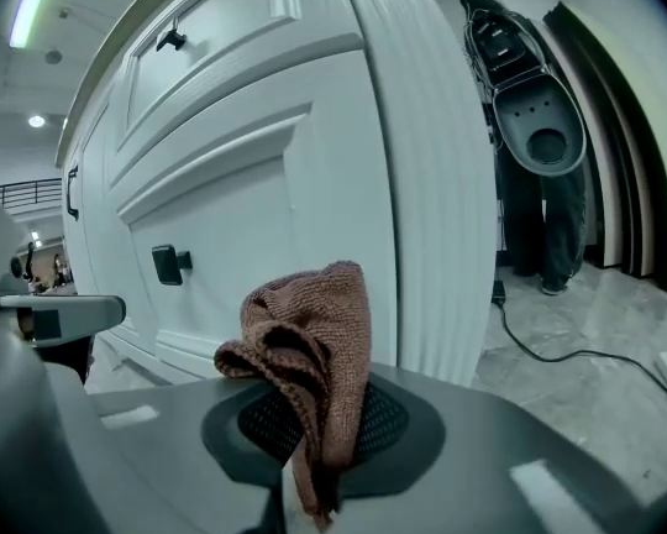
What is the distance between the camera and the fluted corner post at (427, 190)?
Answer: around 7.5 cm
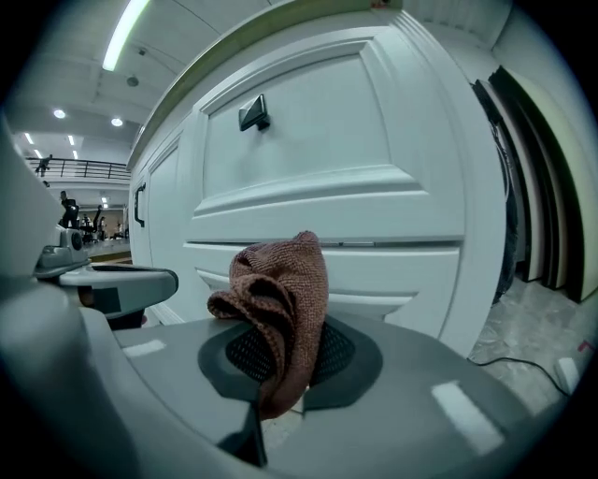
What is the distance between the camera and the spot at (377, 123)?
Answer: around 7.7 cm
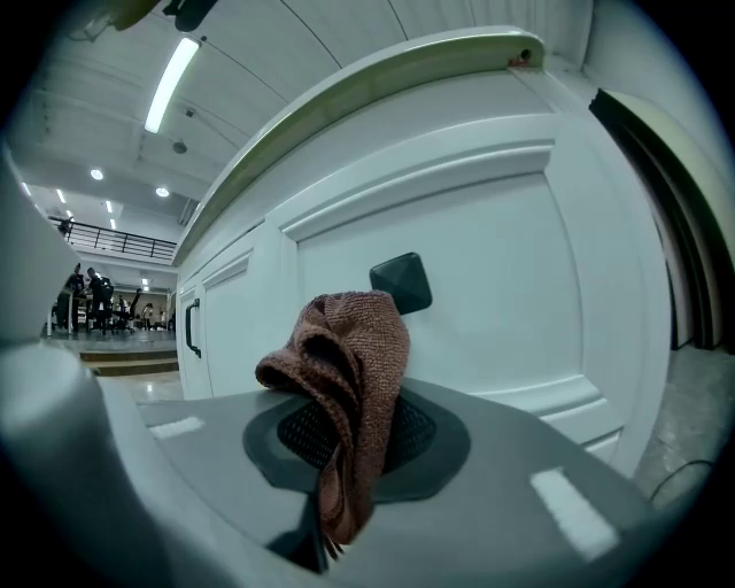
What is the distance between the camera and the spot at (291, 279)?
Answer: around 14.7 cm
